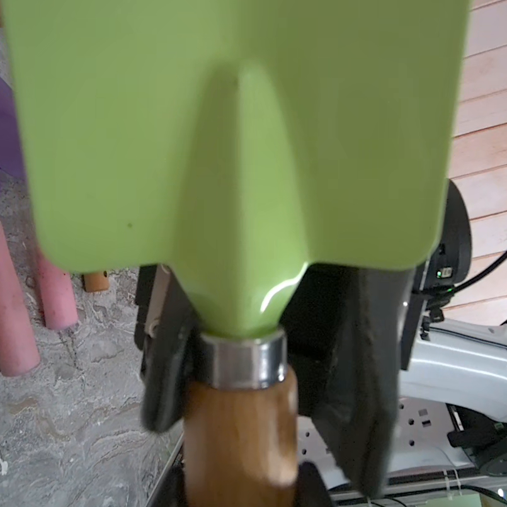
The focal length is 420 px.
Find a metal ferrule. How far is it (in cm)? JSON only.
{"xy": [247, 358], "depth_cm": 7.1}
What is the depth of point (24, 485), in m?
0.298
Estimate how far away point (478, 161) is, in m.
0.714
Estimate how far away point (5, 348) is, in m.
0.288
